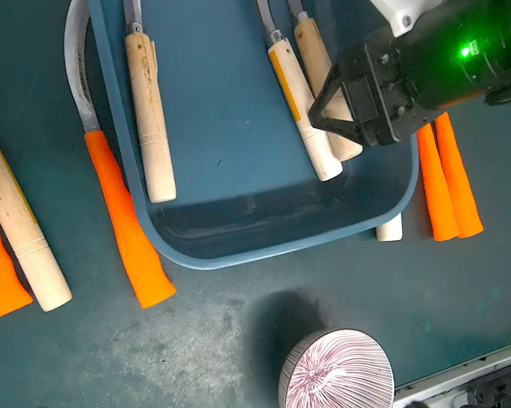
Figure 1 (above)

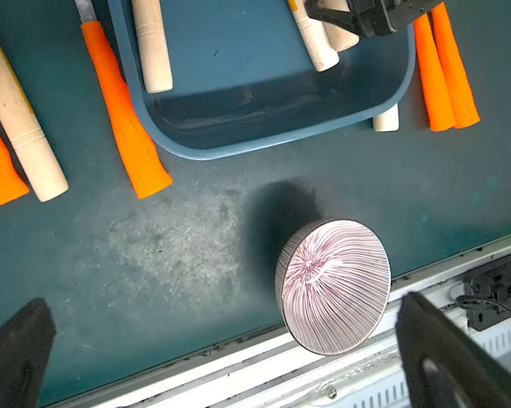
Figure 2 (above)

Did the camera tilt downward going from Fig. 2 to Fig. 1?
no
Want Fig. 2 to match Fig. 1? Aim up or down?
up
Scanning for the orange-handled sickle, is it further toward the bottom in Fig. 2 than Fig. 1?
no
